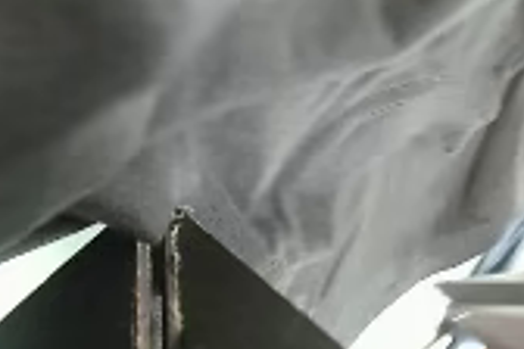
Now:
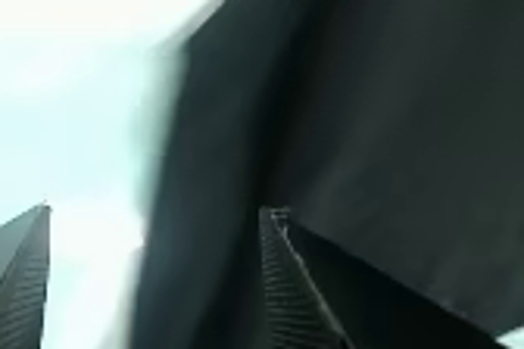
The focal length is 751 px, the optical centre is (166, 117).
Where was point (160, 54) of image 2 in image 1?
out of view
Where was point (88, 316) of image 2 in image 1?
out of view
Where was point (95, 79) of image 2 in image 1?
out of view
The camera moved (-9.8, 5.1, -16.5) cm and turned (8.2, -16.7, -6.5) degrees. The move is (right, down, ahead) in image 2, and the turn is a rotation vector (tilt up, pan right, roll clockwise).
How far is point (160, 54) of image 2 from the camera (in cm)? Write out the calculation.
In image 1: out of view, so can't triangulate
Depth by eye ≈ 27.0 cm
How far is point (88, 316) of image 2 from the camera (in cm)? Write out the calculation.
In image 1: out of view, so can't triangulate
Depth by eye ≈ 30.8 cm
